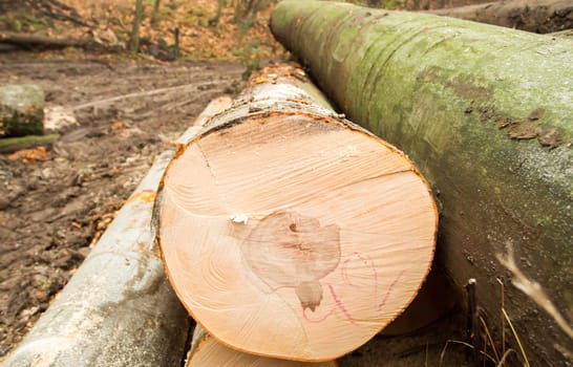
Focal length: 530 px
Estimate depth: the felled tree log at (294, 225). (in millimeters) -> 845 mm
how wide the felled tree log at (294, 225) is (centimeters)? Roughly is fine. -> 43 cm
